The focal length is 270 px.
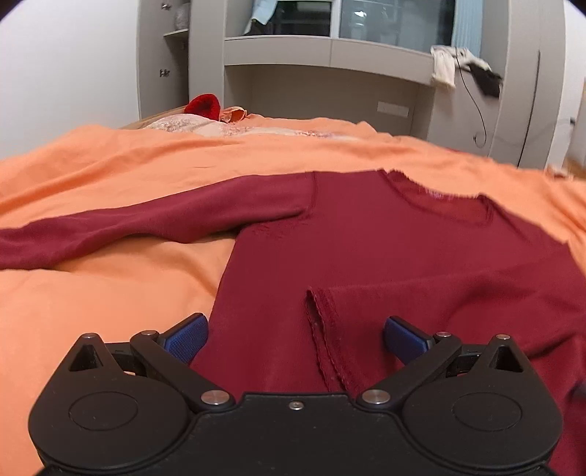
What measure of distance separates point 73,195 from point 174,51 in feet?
6.612

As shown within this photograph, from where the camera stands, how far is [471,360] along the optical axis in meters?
0.085

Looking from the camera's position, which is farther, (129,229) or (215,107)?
(215,107)

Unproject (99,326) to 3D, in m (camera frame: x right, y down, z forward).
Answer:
(-0.129, 0.044, 0.137)

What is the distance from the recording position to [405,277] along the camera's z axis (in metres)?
0.218

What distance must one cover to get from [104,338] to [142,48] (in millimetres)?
2044

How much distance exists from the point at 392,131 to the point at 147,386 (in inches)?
90.62

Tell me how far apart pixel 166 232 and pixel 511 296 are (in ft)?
1.012

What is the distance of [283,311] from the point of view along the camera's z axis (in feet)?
0.559

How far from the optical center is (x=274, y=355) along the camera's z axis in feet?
0.466

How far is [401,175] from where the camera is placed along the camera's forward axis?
36.8 cm

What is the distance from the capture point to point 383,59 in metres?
1.270

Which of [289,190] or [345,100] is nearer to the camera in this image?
[289,190]

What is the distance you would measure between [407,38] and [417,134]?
40.58 inches

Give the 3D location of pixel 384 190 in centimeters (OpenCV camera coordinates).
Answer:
(11.0, -8.8, 34.7)

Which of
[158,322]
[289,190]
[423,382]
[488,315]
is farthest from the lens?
[289,190]

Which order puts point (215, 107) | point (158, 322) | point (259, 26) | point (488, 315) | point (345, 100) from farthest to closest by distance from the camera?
1. point (345, 100)
2. point (259, 26)
3. point (215, 107)
4. point (488, 315)
5. point (158, 322)

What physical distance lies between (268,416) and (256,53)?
73.86 inches

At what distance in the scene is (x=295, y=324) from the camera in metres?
0.162

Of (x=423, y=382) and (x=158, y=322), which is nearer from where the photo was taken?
(x=423, y=382)

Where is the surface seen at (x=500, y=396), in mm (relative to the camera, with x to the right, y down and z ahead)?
(53, 37, 52)

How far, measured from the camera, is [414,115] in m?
1.777

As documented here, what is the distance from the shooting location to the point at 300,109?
1991 mm
